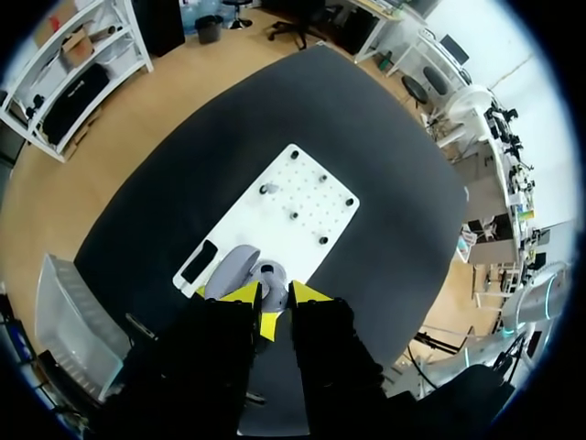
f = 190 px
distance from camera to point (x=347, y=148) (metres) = 0.344
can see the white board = Yes
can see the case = Yes
